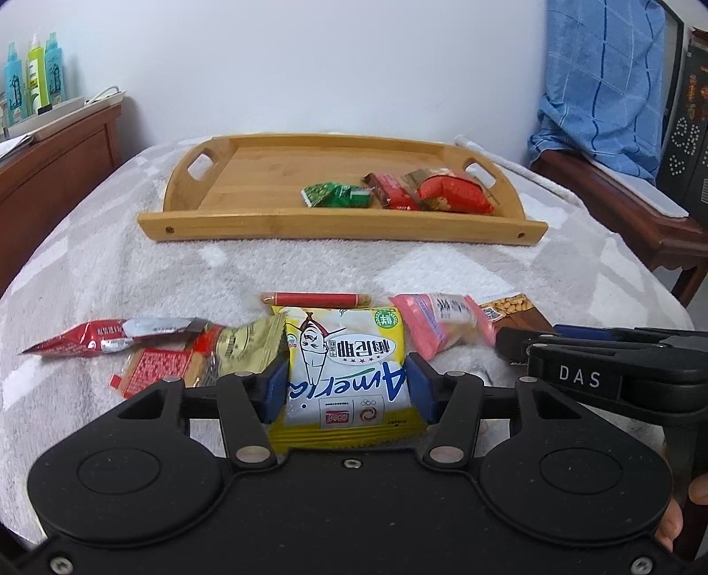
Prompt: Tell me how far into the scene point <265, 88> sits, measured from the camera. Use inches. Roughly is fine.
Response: I'd estimate 23 in.

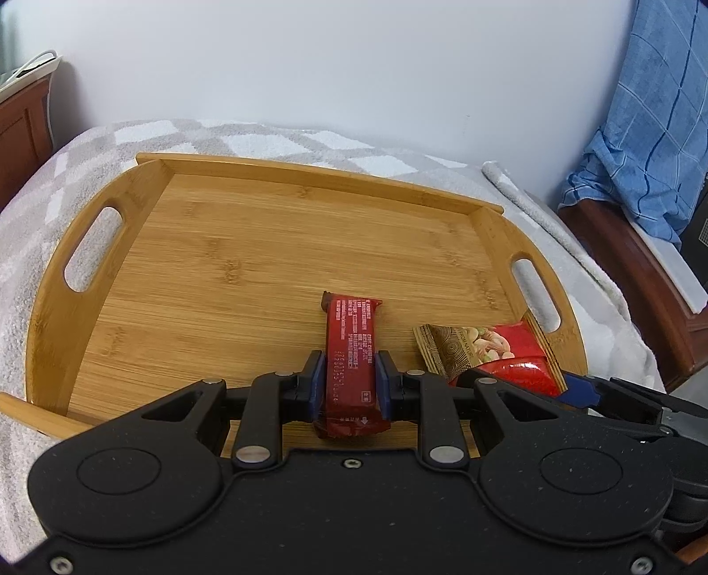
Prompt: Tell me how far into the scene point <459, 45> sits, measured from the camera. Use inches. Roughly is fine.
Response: I'd estimate 15 in.

